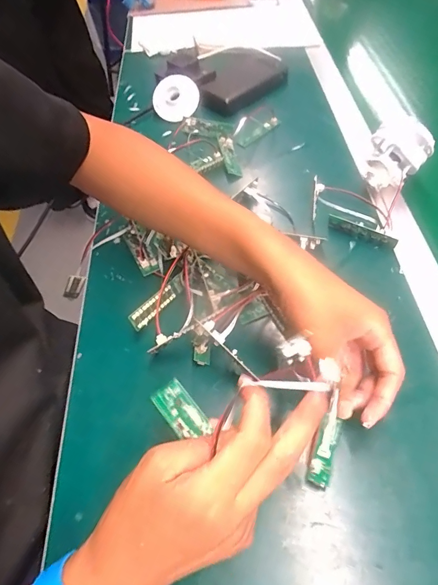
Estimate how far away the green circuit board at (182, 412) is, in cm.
27.1
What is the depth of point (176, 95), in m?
0.571
